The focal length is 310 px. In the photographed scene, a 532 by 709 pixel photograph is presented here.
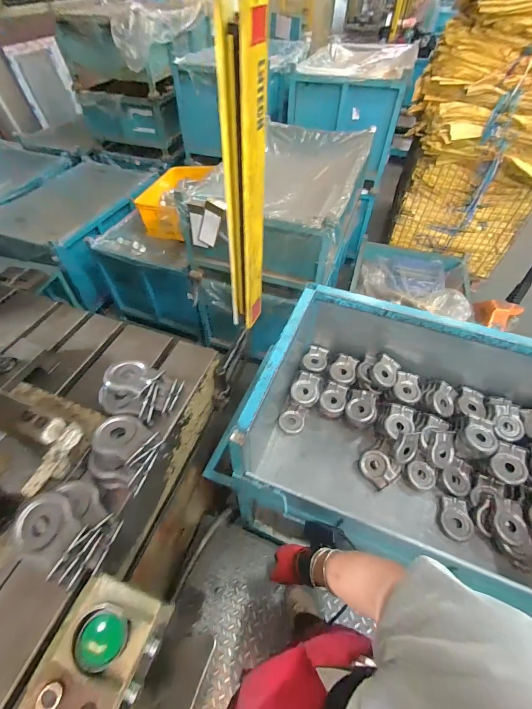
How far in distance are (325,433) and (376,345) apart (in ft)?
1.31

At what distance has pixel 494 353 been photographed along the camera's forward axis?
47.08 inches

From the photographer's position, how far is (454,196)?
2180 millimetres

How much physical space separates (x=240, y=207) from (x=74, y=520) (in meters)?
0.60

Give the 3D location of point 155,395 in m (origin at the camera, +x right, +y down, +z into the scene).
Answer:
(-0.239, 0.090, 0.673)

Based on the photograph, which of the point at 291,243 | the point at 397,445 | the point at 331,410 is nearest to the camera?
the point at 397,445

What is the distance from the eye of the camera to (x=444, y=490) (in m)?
1.00

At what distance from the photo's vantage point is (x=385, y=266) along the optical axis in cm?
233.5

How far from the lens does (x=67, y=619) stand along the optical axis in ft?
1.59

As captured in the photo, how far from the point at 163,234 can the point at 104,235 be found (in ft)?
1.19

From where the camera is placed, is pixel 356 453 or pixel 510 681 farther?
pixel 356 453

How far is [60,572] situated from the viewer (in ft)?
1.51

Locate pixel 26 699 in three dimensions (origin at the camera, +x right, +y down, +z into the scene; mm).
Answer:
(-333, 481, 425)

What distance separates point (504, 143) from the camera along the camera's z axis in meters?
1.82

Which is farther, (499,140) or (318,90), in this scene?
(318,90)

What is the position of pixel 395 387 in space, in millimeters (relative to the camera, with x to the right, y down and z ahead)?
(470, 121, 1153)

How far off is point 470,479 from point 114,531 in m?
1.02

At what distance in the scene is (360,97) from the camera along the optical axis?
1.99 metres

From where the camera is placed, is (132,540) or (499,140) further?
(499,140)

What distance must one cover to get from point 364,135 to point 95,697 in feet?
8.22

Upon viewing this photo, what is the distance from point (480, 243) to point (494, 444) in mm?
1954

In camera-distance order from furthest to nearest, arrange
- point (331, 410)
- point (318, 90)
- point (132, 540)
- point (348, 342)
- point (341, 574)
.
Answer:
point (318, 90), point (348, 342), point (331, 410), point (132, 540), point (341, 574)

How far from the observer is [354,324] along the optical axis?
1237 mm
